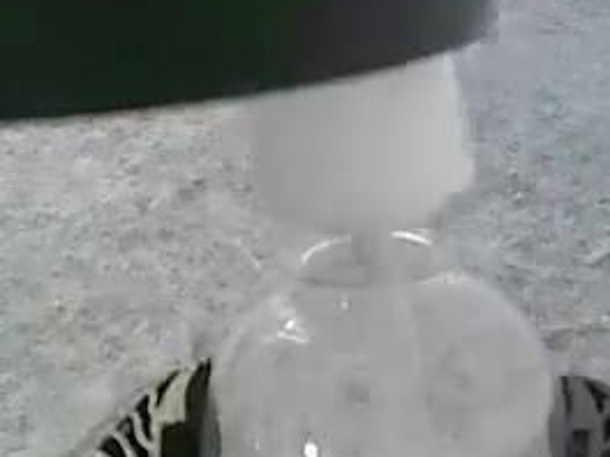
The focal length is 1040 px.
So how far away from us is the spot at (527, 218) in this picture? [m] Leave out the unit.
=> 0.358
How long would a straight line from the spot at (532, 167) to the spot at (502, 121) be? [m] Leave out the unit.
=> 0.028
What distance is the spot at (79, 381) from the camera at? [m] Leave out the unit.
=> 0.306
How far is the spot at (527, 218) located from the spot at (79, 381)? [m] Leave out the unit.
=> 0.157
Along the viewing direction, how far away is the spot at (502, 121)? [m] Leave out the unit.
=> 0.396
